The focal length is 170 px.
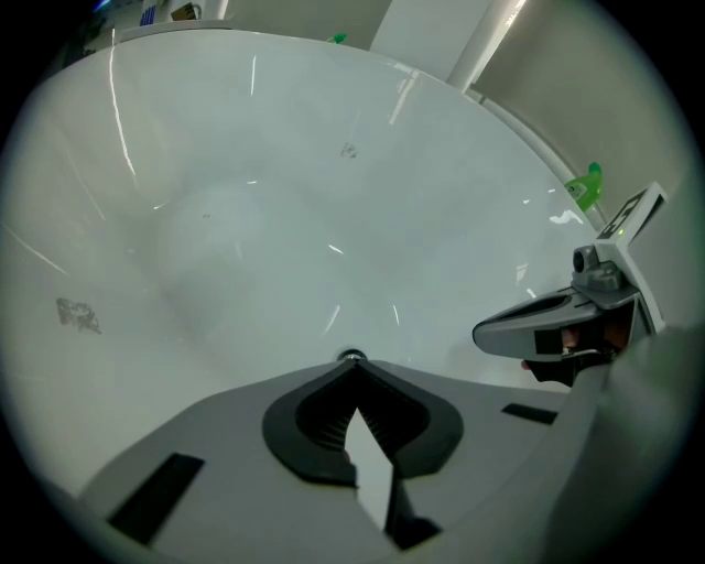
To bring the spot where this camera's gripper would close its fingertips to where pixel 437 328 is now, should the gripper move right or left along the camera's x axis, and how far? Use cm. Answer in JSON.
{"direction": "right", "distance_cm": 17.8}

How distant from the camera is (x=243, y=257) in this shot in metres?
0.337

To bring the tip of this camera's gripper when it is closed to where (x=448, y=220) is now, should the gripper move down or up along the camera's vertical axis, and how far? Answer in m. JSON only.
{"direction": "up", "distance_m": 0.166}

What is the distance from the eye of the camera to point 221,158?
37.6 centimetres

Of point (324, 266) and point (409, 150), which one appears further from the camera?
point (324, 266)

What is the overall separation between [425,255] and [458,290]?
102mm

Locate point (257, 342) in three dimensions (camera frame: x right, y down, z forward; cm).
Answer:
(-17.8, 11.6, 27.4)

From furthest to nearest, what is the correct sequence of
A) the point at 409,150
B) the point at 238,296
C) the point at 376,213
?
the point at 376,213
the point at 238,296
the point at 409,150

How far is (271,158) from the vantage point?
1.335 feet

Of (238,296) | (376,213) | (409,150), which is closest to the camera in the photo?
(409,150)

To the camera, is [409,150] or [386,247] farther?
[386,247]

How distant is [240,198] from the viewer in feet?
1.319

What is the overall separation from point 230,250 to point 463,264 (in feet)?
1.660

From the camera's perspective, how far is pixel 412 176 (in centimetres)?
27.7

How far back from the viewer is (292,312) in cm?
32.0

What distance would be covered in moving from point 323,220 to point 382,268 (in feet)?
0.638

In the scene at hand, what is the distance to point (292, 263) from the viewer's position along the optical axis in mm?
365

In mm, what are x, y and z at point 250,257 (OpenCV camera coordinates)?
(-233, -51, 342)

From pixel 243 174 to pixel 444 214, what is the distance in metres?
0.579

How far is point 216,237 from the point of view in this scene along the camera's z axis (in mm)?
333

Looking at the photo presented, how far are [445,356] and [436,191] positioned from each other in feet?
1.113

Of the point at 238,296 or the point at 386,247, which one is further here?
the point at 386,247

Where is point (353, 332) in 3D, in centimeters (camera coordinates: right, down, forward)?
(0.0, 11.0, 33.9)

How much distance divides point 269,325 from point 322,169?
37.9 centimetres

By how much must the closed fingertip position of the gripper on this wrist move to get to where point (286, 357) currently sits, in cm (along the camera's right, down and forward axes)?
(-13.1, 9.2, 17.1)

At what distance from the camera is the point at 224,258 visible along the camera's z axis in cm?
31.9

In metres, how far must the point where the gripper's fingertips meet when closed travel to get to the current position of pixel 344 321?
0.238
